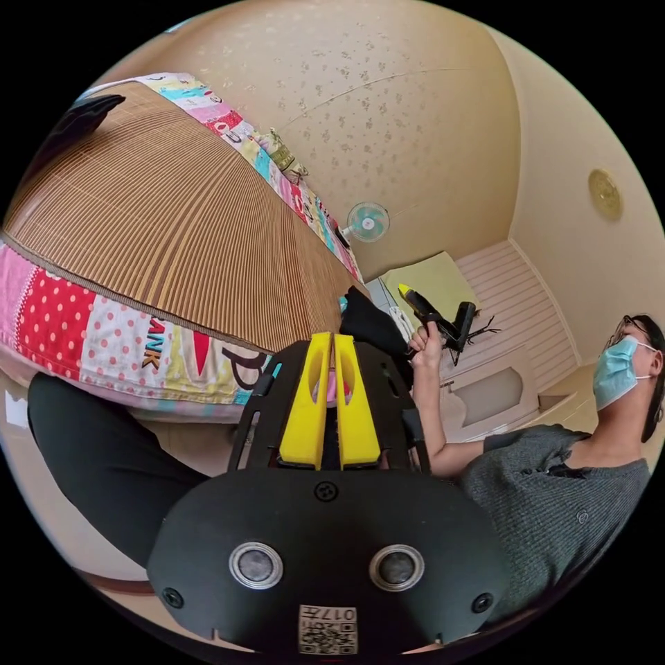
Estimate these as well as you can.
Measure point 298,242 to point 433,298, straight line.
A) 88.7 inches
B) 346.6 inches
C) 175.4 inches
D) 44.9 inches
A

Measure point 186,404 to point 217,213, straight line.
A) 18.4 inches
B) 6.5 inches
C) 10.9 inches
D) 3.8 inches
A

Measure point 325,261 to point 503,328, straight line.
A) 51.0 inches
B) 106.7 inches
B

